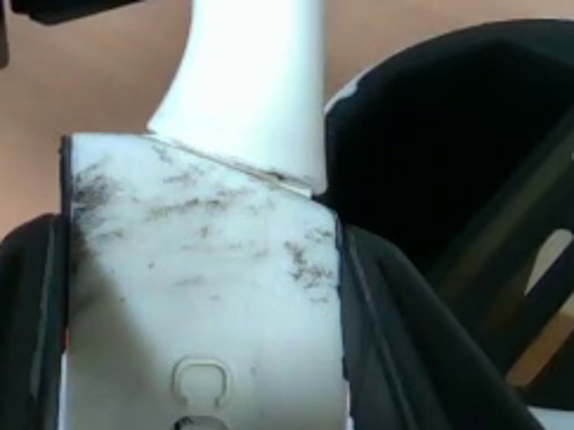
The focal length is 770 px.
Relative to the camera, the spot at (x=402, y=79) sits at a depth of 28.6 centimetres.
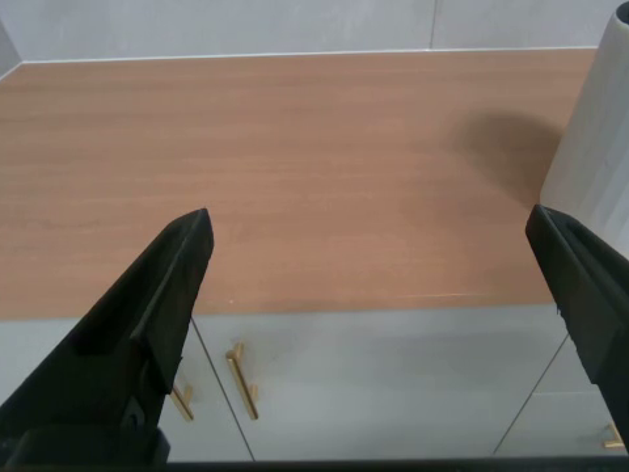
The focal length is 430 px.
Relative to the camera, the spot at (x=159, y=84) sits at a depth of 75.7 centimetres.
